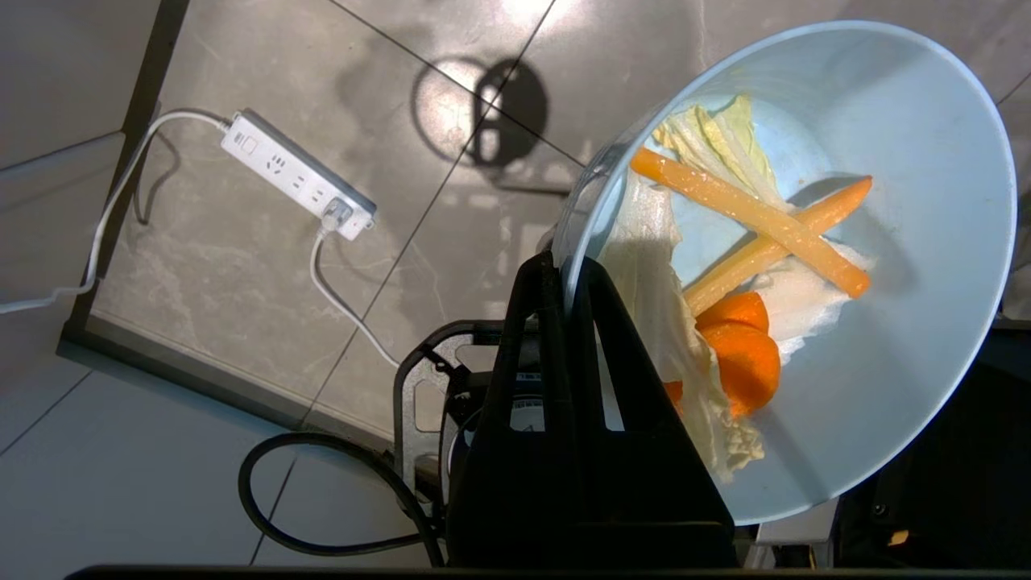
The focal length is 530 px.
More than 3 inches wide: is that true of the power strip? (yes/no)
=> No
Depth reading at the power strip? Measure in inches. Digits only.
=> 27.0
